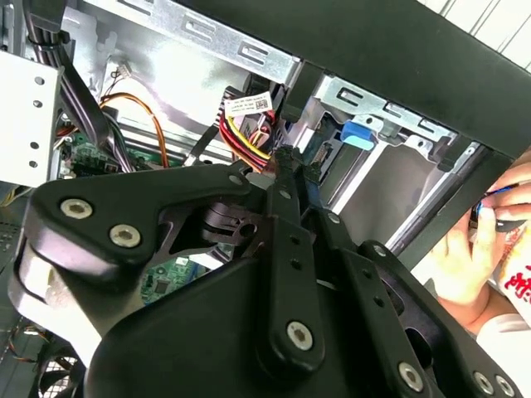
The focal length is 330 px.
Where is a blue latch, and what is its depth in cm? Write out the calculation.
Position in the image: (354, 134)
Opposite edges: (342, 130), (371, 140)
Size in pixels = sqrt((371 - 342)^2 + (140 - 130)^2) = 31 px
Actual size: about 1.6 cm
Distance = focal length * actual size / size in pixels = 330 * 1.6 / 31 = 17.0 cm
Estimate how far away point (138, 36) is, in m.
0.265
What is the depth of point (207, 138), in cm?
26.3
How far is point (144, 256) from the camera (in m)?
0.069
